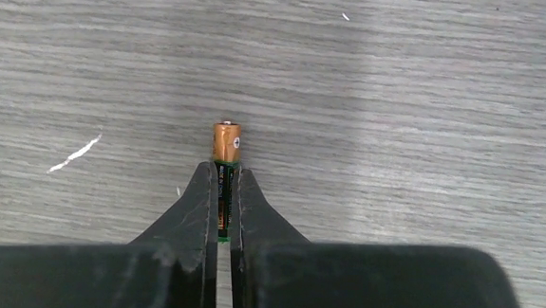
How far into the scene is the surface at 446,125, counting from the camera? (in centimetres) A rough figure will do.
15 cm.
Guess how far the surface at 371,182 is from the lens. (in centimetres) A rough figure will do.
16 cm.
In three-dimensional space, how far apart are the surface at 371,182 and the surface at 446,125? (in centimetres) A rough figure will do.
3 cm.
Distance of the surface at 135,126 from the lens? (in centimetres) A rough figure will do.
15 cm.
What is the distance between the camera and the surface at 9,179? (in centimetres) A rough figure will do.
15 cm.
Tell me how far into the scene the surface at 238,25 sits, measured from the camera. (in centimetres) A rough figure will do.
15 cm.
